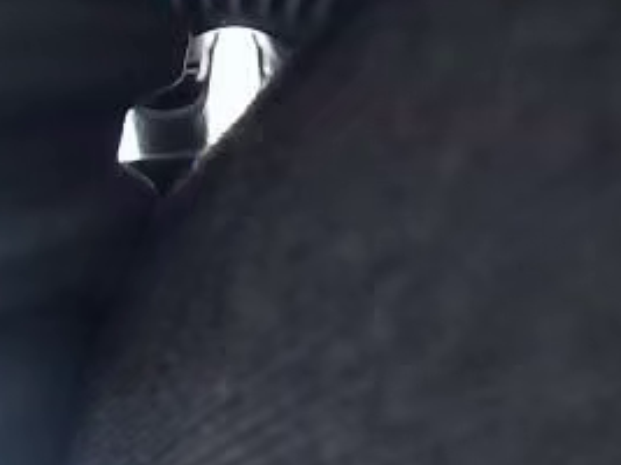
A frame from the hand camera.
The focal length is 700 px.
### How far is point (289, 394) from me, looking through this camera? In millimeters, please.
49 mm

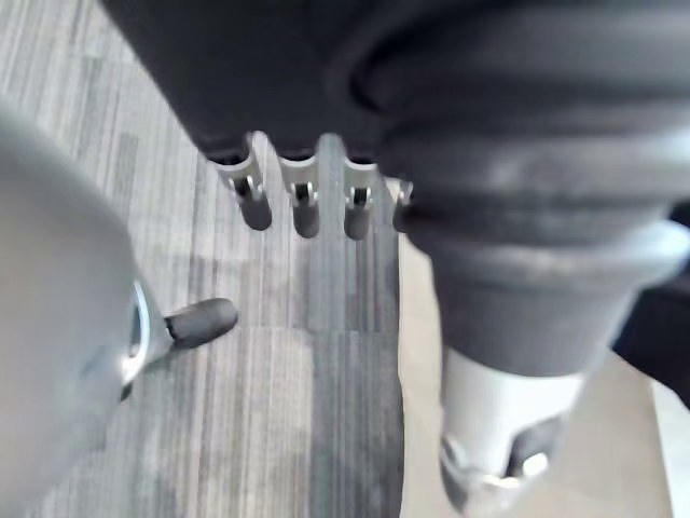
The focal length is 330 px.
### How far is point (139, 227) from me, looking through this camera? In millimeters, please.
551 mm

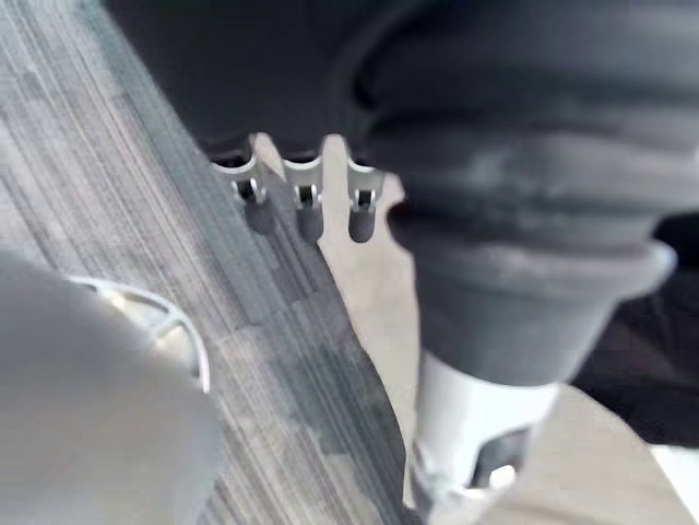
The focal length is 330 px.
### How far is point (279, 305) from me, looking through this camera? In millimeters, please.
600 mm

